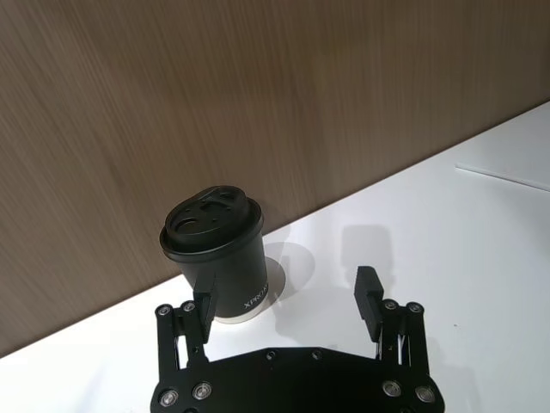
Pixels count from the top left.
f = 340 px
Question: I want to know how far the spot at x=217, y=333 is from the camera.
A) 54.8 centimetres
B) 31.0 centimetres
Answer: B

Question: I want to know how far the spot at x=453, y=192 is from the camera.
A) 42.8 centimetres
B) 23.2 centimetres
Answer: A

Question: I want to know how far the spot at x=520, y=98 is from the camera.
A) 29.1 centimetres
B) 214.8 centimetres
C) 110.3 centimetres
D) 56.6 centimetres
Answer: D

